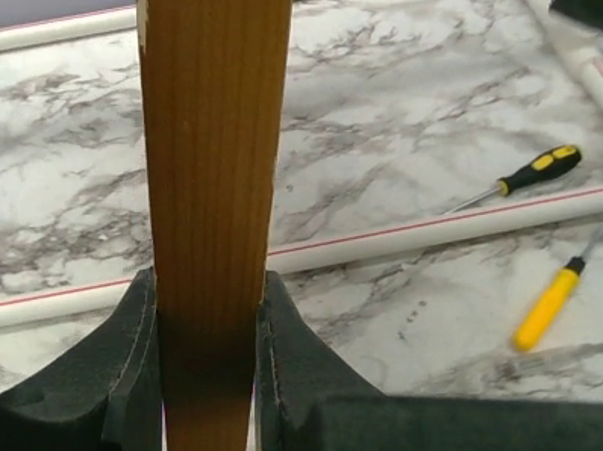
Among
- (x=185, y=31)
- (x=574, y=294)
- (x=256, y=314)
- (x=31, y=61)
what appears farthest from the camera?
(x=31, y=61)

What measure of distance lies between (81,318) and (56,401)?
18.47 inches

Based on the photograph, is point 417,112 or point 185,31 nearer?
point 185,31

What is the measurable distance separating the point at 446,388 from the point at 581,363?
10.9 centimetres

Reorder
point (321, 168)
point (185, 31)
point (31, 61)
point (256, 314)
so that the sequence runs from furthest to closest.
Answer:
point (31, 61), point (321, 168), point (256, 314), point (185, 31)

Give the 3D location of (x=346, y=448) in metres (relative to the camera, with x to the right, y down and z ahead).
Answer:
(0.002, 0.012, 0.033)

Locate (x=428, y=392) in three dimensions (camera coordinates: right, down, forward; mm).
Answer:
(97, 130, 476)

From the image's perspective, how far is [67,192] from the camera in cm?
58.0

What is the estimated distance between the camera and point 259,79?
0.077m

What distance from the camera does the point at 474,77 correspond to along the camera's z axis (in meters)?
0.662

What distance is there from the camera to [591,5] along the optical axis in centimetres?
21.5

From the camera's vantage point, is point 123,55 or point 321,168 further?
point 123,55

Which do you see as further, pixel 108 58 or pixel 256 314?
pixel 108 58

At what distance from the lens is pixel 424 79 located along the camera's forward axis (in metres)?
0.662

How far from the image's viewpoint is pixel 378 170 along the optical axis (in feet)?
1.948

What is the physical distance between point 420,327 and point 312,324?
0.089m

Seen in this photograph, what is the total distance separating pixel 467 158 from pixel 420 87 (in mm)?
105

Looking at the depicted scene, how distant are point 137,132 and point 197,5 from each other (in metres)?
0.581

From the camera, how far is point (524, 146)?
0.609m

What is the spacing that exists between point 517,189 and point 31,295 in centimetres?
45.3

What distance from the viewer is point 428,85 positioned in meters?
0.656

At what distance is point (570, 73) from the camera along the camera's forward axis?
2.161 ft

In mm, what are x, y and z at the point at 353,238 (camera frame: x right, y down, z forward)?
(44, 11, 523)
